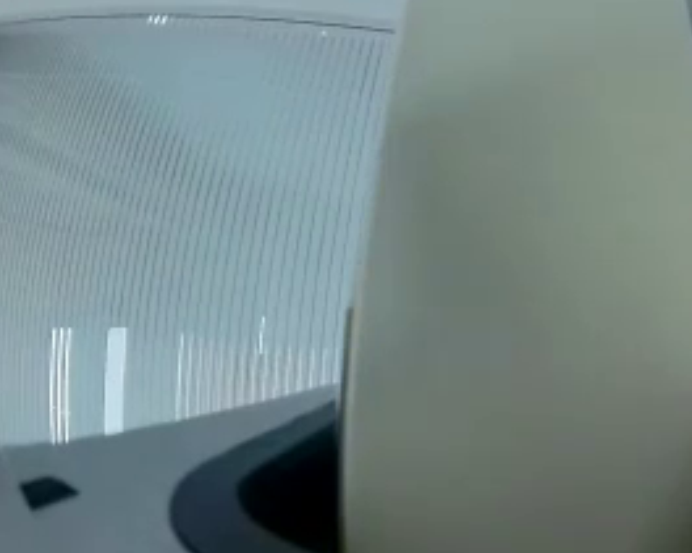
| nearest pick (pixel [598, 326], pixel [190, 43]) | pixel [598, 326] |
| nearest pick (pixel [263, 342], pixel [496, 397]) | pixel [496, 397] |
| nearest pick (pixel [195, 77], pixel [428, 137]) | pixel [428, 137] |
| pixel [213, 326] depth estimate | 82.6 centimetres |
